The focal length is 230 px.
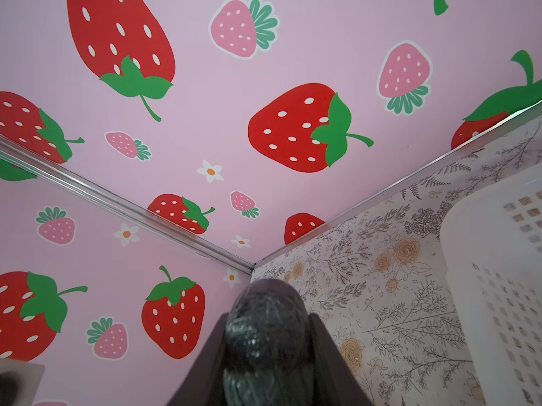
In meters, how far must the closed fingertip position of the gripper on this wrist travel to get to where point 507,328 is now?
0.19

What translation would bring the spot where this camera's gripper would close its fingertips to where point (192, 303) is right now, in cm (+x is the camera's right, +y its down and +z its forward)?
(-22.6, 22.6, 57.4)

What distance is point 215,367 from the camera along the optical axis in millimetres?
68

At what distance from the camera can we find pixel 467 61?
0.30 meters

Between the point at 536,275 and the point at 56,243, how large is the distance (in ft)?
2.74

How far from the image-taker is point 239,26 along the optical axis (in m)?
0.32

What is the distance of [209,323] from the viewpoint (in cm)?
67.3

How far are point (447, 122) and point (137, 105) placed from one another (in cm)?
54.4

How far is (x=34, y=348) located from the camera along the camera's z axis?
0.46 meters

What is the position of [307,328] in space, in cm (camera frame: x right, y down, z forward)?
(1.3, 4.1, 8.1)

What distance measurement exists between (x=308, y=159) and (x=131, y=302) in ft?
1.81

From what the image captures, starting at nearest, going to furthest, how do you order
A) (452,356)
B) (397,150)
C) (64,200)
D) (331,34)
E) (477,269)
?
(477,269)
(452,356)
(331,34)
(397,150)
(64,200)

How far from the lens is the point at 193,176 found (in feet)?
1.80

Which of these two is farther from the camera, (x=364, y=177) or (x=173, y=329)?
(x=173, y=329)

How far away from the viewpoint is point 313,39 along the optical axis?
0.31m

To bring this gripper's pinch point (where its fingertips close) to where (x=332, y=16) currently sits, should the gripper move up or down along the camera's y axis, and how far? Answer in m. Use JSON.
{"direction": "up", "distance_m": 0.276}

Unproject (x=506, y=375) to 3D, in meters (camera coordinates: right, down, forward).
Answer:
(0.153, 0.104, 0.150)

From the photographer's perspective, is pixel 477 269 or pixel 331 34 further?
pixel 331 34

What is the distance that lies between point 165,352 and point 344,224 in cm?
53.4

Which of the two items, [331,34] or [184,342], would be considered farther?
[184,342]

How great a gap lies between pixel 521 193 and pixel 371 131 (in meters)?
0.23

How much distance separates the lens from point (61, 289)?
0.52 metres

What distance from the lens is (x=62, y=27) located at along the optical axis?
0.36m

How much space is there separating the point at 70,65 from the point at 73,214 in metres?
0.36

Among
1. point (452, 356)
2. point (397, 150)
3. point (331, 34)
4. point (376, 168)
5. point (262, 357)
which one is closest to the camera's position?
point (262, 357)

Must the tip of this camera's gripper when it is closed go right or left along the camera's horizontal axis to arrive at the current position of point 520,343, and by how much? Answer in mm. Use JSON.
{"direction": "right", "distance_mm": 180}

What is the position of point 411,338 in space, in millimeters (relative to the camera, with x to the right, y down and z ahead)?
(181, 163, 296)
